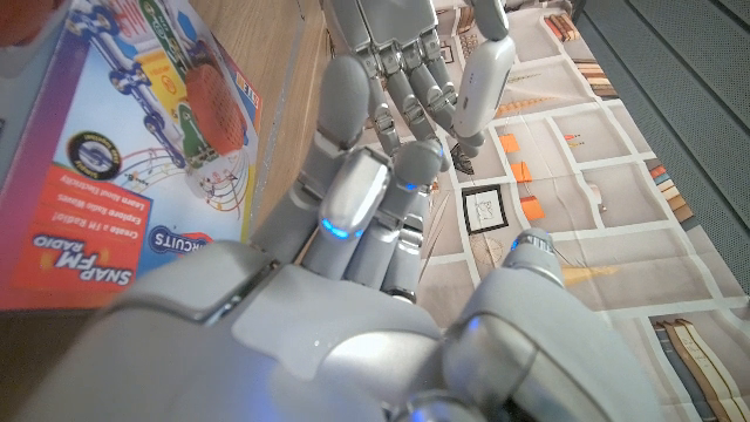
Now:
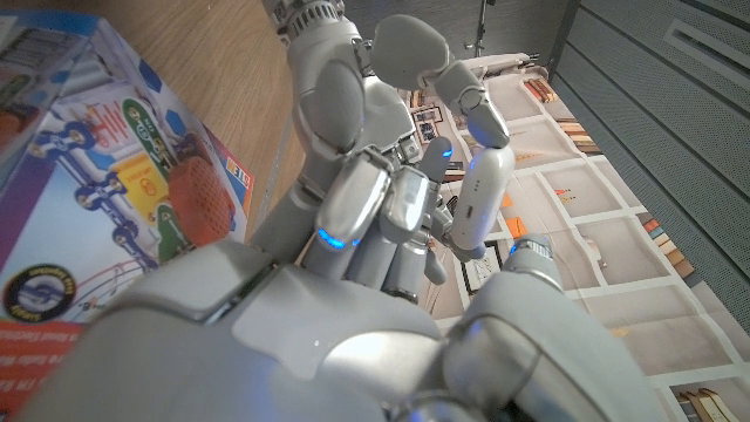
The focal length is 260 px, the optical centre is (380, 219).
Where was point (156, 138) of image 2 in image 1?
[171, 38]
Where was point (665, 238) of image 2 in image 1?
[669, 184]
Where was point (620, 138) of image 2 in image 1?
[643, 87]
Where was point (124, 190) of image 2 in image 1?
[149, 82]
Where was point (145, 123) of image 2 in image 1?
[160, 21]
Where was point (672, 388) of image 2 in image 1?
[650, 318]
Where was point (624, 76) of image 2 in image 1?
[658, 14]
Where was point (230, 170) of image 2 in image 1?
[239, 86]
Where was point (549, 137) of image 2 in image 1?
[564, 80]
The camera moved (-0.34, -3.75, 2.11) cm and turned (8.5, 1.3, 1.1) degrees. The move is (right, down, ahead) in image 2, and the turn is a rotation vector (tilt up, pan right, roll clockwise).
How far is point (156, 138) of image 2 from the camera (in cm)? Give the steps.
Match in image 1: (171, 38)
Lens distortion: small, but non-square pixels can throw off triangulation
Estimated depth ≈ 17.8 cm
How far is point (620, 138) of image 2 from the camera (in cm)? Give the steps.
Match in image 1: (643, 87)
Lens distortion: small, but non-square pixels can throw off triangulation
Estimated depth ≈ 149.0 cm
